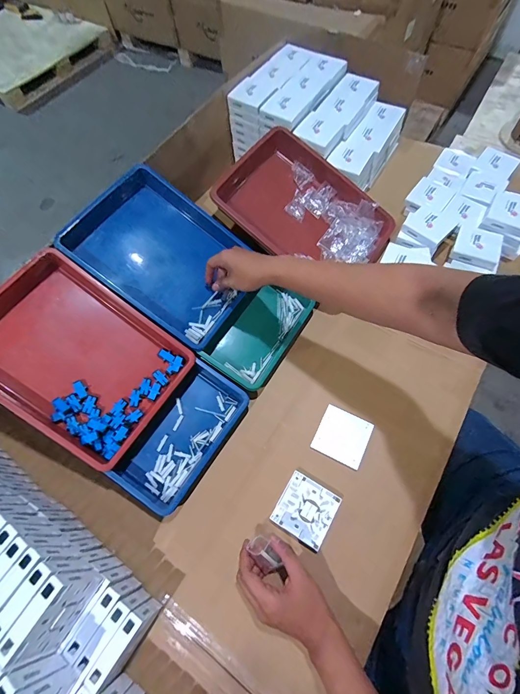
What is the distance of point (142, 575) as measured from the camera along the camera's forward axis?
20.40 inches

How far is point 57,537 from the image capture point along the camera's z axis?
45.9 cm

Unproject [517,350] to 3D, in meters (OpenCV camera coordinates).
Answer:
(0.247, 0.003, 0.322)

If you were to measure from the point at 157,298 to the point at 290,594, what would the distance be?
1.705ft

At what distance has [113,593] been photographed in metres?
0.446

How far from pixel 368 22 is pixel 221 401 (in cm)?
135.0

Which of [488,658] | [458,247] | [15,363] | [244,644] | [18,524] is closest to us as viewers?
[488,658]

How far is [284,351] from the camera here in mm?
646

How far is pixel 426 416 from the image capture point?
599 millimetres

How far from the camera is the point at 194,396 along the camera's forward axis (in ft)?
2.047

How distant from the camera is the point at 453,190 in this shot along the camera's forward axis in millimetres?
791

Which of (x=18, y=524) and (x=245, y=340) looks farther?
(x=245, y=340)

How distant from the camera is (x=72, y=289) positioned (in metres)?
0.584

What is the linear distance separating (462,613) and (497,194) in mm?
778

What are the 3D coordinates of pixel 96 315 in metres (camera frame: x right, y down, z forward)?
(-0.289, -0.055, 0.597)

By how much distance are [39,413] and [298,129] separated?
74.8 centimetres

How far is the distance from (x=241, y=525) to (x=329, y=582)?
15.6cm

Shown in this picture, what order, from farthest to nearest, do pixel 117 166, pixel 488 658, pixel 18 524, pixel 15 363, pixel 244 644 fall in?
pixel 117 166, pixel 15 363, pixel 244 644, pixel 18 524, pixel 488 658

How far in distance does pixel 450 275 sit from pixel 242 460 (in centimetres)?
43.2

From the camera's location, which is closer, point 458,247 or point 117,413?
point 117,413

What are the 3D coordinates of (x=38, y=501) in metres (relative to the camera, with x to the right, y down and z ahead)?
(-0.346, 0.241, 0.524)

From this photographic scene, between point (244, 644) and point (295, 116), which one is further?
point (295, 116)

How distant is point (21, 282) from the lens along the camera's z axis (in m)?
0.546
